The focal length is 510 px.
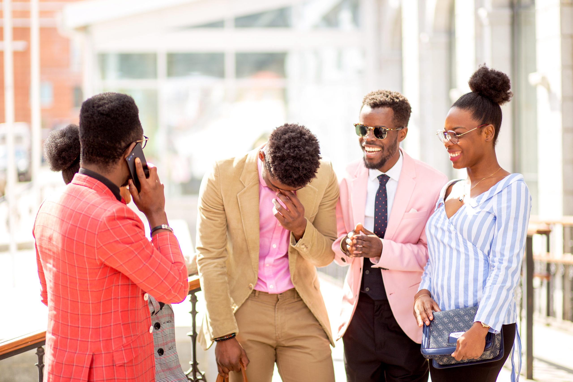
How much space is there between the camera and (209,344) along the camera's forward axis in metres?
2.79

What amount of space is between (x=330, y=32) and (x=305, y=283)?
13.1m

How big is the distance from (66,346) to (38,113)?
7566 millimetres

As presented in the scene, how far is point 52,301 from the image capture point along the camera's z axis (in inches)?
80.2

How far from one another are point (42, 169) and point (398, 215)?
1134 inches

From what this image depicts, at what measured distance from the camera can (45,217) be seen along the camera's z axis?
2.03 meters

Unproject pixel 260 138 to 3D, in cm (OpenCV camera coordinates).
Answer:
(-62, -127, 1230)

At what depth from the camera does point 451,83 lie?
35.3 ft

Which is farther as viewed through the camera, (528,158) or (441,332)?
(528,158)

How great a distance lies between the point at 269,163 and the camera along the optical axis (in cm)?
260

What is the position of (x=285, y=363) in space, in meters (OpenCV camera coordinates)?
(-0.01, 0.96, 2.81)

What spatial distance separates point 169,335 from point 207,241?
547mm

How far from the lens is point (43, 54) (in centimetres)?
4181

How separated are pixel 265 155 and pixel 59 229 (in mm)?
1099

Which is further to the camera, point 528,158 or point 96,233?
point 528,158

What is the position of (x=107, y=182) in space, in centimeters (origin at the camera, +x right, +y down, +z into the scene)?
(-73, -3, 207)

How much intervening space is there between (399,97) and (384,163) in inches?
16.1

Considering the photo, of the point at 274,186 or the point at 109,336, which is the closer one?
the point at 109,336

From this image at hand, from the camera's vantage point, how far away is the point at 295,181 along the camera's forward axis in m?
2.54

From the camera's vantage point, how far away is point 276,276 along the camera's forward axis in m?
2.83

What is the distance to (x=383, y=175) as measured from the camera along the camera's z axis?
3037mm

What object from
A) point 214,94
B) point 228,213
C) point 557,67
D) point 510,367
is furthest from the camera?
point 214,94

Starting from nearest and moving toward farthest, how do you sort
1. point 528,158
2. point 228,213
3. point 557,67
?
point 228,213
point 557,67
point 528,158
